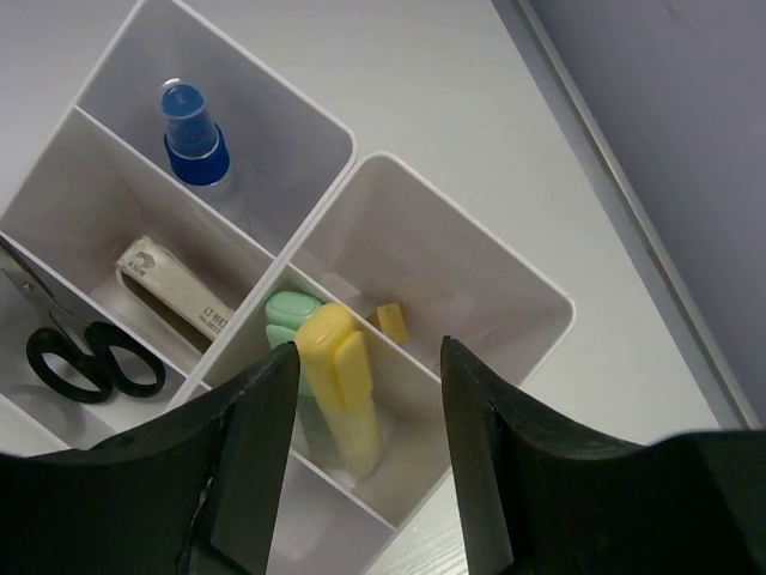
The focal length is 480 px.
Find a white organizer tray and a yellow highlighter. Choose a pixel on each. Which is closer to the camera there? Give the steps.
White organizer tray: at (363, 236), depth ≈ 21.7 cm
Yellow highlighter: at (330, 342), depth ≈ 17.0 cm
Depths: 17.0 < 21.7
Closer to the camera: yellow highlighter
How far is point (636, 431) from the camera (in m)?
0.306
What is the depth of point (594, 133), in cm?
38.8
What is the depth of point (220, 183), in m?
0.192
